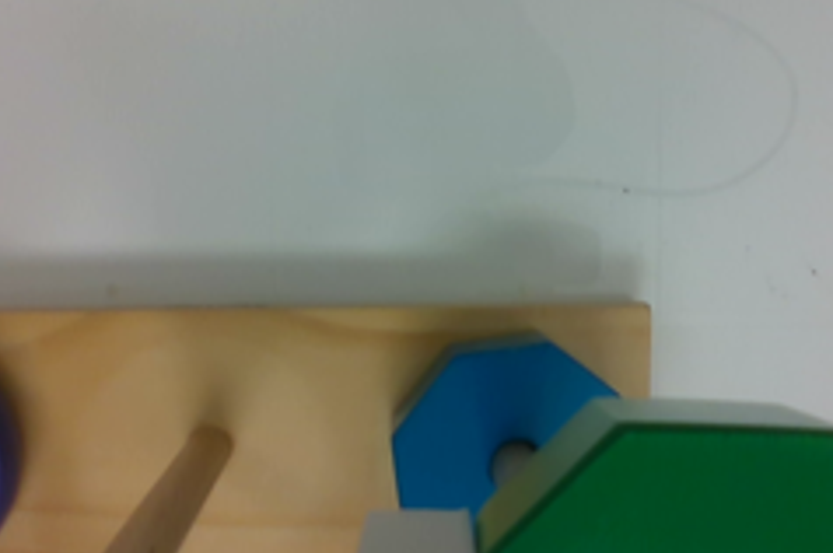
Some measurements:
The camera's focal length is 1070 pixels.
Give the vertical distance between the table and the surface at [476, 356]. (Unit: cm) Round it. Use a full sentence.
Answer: The surface at [476, 356] is 4 cm above the table.
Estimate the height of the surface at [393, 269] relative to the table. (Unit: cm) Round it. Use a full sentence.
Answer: Measured up from the table, the surface at [393, 269] is at 0 cm.
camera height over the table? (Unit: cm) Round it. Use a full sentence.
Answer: The camera is 34 cm above the table.
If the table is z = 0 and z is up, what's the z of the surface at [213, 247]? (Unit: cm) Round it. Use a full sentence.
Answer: The surface at [213, 247] is 0 cm above the table.
